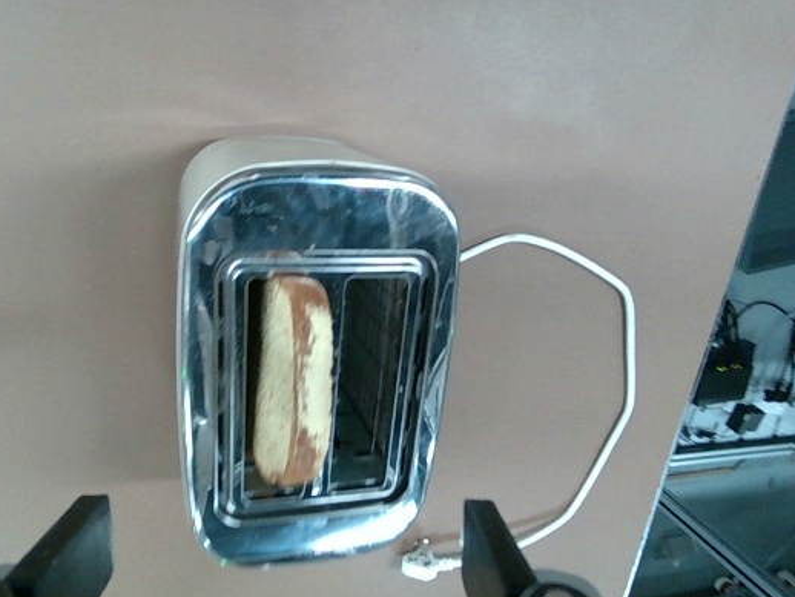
end effector to the bread located at x=292, y=408 axial - 10.8cm.
TCP lateral offset to the bread located at x=292, y=408 - 0.7cm left.
